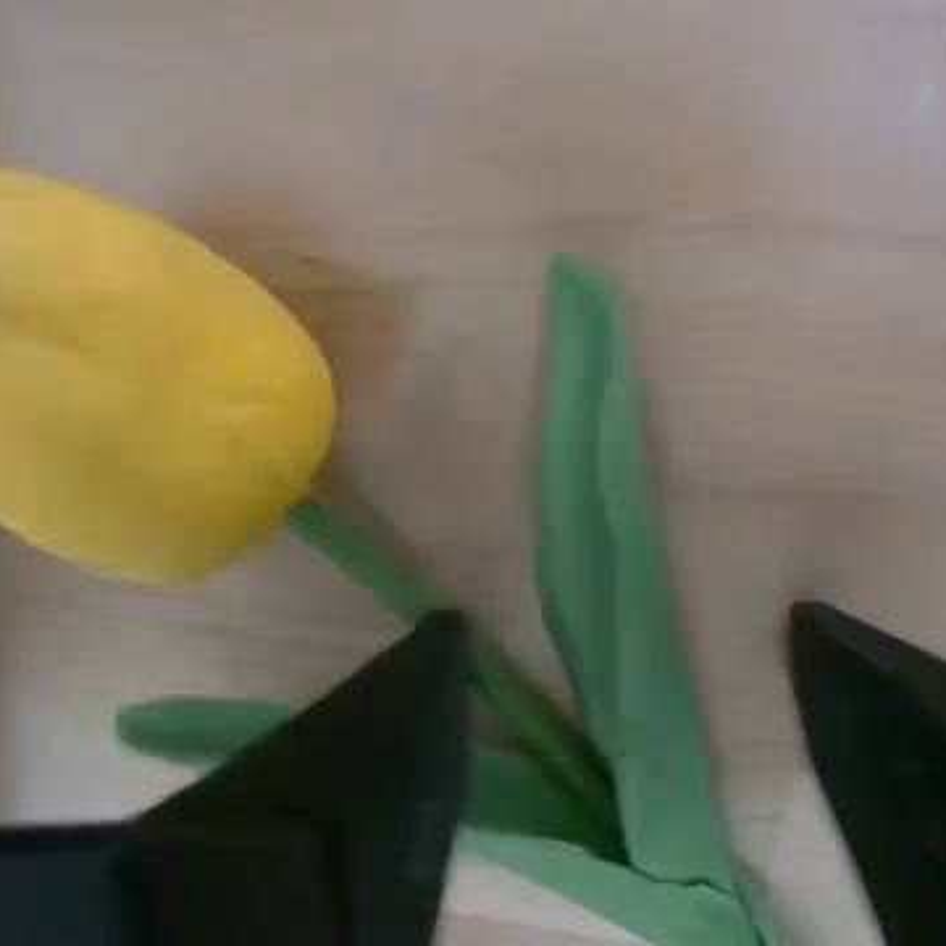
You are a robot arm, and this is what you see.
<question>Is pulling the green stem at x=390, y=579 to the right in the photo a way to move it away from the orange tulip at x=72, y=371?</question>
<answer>yes</answer>
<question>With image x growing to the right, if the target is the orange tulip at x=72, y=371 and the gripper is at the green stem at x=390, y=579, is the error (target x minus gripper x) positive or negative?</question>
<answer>negative</answer>
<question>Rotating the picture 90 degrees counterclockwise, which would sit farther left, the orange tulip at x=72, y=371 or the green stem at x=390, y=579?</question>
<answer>the orange tulip</answer>
